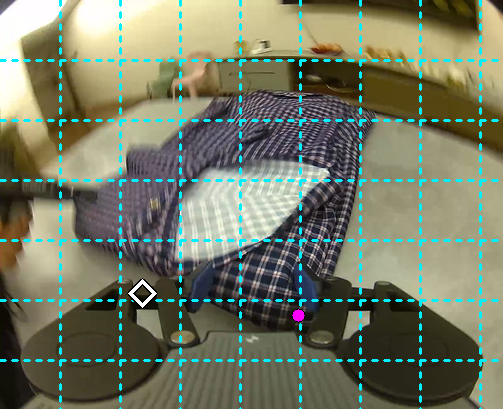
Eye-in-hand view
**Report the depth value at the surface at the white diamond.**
I'd estimate 7.8 cm.

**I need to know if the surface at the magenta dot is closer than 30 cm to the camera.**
yes

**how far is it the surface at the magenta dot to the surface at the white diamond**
They're about 9.2 cm apart.

